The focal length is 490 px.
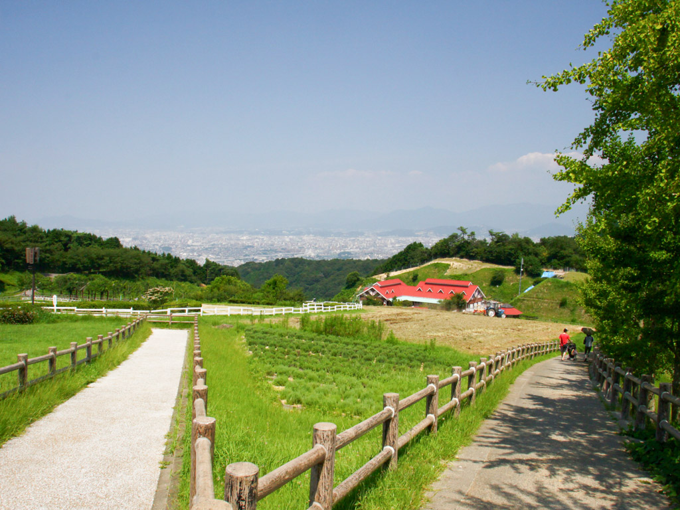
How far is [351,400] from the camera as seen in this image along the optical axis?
10570mm

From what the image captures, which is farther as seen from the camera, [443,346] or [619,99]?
[443,346]

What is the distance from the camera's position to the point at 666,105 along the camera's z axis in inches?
308

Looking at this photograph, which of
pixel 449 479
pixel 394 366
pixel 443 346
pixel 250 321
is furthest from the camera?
pixel 250 321

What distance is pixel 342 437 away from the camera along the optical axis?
4266 millimetres

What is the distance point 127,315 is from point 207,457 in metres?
37.8

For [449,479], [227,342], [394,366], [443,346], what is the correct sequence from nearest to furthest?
[449,479], [394,366], [227,342], [443,346]

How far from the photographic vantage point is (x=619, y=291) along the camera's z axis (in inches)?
518

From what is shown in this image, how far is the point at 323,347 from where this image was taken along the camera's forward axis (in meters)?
21.7

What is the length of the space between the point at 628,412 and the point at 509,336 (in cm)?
3315

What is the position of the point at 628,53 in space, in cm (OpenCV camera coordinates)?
(521, -364, 887)

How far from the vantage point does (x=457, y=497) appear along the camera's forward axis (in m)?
5.25

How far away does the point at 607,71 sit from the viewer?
9211 mm

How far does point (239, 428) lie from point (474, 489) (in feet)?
11.0

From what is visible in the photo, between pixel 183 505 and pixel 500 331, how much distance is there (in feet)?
148

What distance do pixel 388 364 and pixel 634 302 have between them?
9.77 m

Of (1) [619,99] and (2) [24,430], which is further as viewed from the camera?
(1) [619,99]

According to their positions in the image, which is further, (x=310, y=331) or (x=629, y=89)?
(x=310, y=331)

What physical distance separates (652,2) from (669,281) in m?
4.67

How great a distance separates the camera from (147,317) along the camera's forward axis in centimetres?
3409

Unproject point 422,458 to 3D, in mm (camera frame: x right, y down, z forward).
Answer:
(1056, 2600, 6273)

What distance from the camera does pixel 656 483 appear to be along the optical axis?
5.89 m

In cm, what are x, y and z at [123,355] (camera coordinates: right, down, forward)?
(-695, 323, 1575)
